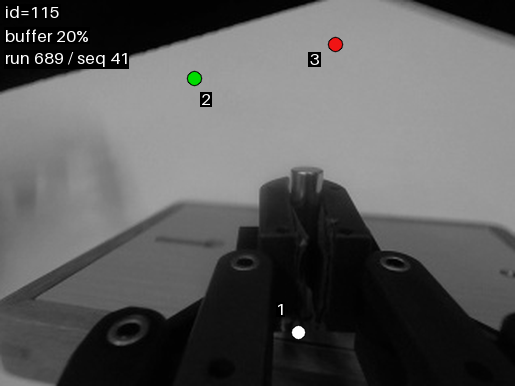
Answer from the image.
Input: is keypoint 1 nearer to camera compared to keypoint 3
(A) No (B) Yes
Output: (B) Yes
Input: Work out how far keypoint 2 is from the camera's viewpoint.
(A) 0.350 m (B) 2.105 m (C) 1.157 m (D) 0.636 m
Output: (A) 0.350 m
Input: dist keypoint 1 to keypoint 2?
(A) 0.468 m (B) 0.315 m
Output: (B) 0.315 m
